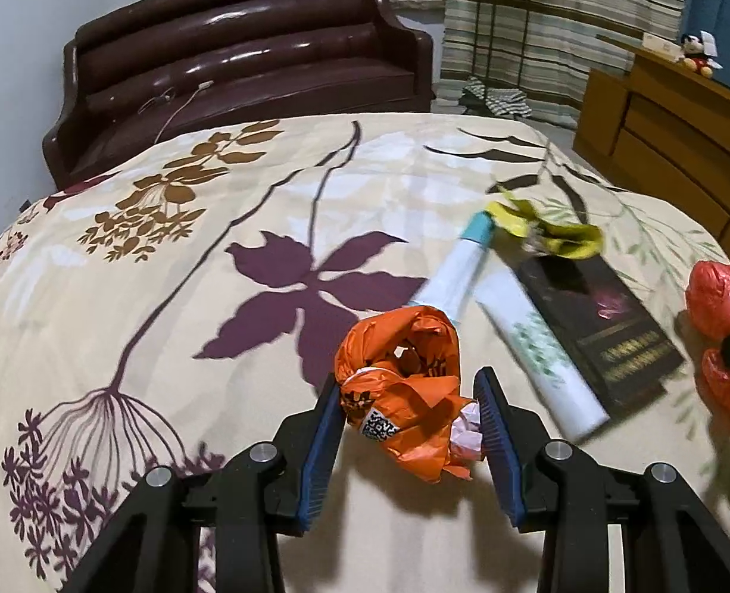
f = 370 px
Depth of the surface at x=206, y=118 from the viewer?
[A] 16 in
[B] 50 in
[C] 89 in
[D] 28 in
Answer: [B] 50 in
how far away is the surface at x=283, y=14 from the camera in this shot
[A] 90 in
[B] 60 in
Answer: [B] 60 in
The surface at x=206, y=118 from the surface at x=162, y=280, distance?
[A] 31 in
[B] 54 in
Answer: [B] 54 in
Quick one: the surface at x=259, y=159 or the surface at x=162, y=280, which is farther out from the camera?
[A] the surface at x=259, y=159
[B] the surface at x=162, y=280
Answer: [A] the surface at x=259, y=159
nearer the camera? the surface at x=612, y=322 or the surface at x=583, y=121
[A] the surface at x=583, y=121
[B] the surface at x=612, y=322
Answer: [B] the surface at x=612, y=322
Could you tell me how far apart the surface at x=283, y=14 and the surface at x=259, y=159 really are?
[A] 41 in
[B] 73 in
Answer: [B] 73 in
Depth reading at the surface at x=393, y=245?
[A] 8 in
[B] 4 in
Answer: [A] 8 in
